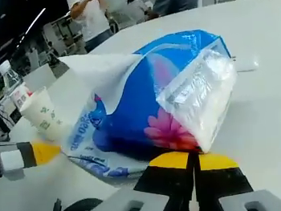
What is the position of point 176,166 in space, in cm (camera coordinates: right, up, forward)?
(1.9, -3.5, 9.1)

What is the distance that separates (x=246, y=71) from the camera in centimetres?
20.1

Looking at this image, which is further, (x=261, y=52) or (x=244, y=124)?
(x=261, y=52)

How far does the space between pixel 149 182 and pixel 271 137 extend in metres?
0.119

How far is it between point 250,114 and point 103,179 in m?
0.177

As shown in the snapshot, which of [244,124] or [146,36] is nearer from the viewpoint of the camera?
[244,124]

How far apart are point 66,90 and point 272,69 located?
53.5 centimetres

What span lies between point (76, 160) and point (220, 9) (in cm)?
65.4

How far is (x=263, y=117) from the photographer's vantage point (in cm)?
13.9

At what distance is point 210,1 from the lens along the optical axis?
1.080 meters

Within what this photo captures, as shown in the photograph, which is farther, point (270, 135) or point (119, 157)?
point (119, 157)

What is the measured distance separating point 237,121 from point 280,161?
0.064 metres

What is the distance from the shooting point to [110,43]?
804 millimetres

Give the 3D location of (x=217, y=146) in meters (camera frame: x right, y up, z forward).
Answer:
(0.069, -0.041, 0.147)

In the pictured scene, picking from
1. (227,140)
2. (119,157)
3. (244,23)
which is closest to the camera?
(227,140)

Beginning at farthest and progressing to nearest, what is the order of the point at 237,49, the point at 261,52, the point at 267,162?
1. the point at 237,49
2. the point at 261,52
3. the point at 267,162

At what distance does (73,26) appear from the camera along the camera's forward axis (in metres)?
4.863

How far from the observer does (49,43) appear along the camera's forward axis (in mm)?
4803

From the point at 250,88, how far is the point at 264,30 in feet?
0.680

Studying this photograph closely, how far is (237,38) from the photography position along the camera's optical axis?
0.936ft

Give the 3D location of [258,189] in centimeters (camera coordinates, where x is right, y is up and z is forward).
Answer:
(8.2, -7.0, 9.7)

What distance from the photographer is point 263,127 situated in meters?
0.132

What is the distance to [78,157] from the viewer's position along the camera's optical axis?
21.6 centimetres
